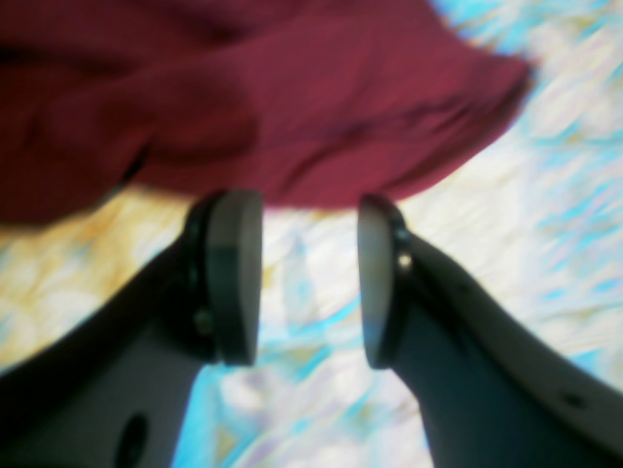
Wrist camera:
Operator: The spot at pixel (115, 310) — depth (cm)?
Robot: 7.2 cm
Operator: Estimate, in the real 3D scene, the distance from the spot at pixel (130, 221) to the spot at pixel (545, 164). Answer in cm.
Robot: 21.9 cm
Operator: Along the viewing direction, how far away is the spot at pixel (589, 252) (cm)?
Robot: 24.3 cm
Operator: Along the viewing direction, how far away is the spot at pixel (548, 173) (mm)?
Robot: 233 mm
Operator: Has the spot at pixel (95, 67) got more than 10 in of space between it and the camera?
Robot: No
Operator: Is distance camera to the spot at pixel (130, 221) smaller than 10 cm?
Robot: No
